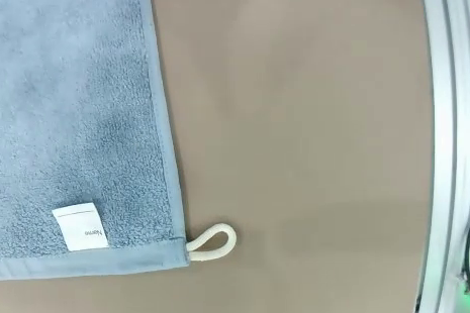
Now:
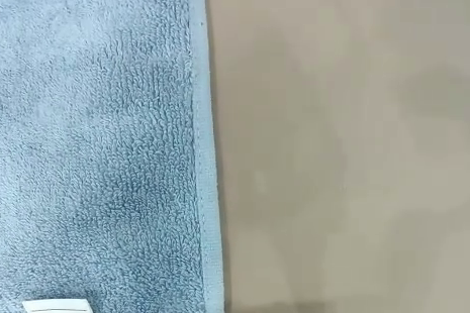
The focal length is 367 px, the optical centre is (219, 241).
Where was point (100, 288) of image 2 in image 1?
[102, 196]
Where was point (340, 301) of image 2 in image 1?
[261, 193]
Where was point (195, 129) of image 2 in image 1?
[151, 89]
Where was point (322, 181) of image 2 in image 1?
[234, 111]
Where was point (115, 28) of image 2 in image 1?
[97, 35]
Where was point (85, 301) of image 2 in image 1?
[92, 204]
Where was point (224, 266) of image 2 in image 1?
[177, 172]
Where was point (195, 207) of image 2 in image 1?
[156, 136]
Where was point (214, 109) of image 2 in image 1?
[161, 75]
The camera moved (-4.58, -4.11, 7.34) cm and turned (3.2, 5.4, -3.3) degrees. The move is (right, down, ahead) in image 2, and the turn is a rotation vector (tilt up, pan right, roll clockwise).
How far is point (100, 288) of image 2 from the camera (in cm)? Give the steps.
Match in image 1: (102, 196)
Lens distortion: too large to triangulate
Depth by eye ~ 14.5 cm
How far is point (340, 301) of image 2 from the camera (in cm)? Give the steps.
Match in image 1: (261, 193)
Lens distortion: too large to triangulate
Depth by eye ~ 14.9 cm
